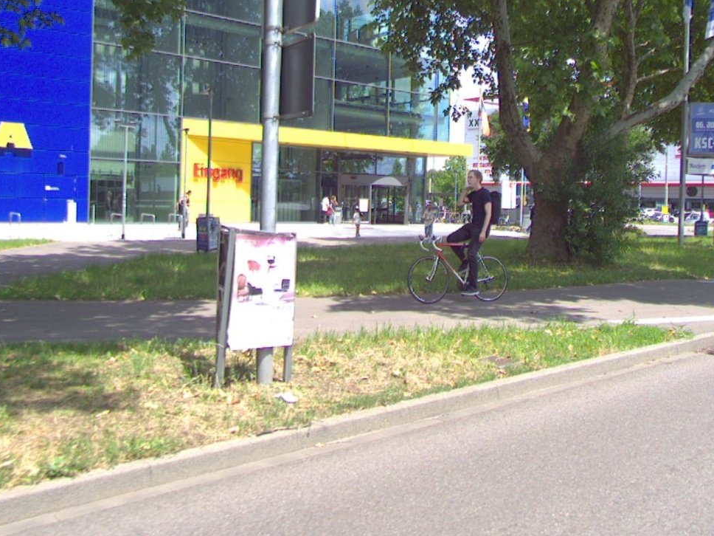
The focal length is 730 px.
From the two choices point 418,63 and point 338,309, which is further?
point 418,63

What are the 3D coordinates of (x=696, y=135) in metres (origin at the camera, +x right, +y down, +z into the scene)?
(10.25, -3.87, 22.34)

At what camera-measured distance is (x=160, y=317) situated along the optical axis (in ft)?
30.9

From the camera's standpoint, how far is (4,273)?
15.0 metres

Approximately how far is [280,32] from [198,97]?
4966cm

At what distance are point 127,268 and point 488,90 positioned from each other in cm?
958

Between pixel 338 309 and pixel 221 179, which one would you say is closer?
pixel 338 309

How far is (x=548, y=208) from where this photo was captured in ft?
49.7

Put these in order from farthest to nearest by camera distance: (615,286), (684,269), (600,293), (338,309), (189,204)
(189,204)
(684,269)
(615,286)
(600,293)
(338,309)

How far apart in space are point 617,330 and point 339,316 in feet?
10.8

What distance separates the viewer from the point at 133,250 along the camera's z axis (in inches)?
873

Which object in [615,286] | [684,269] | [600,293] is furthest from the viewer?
[684,269]

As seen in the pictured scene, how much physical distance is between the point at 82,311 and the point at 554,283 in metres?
7.67

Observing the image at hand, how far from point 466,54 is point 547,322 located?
441 inches

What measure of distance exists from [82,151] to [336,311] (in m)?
26.4

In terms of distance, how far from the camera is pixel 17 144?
30.6 meters

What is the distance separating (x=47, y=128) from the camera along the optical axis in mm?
31505

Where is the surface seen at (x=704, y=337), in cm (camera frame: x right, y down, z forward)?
(383, 72, 835)

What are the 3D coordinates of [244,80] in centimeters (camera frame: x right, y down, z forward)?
(-799, -1285, 5095)

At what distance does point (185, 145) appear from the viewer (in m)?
36.0

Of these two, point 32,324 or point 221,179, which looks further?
point 221,179

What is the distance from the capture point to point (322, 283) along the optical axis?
12.2 m

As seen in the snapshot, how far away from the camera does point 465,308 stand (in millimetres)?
10131
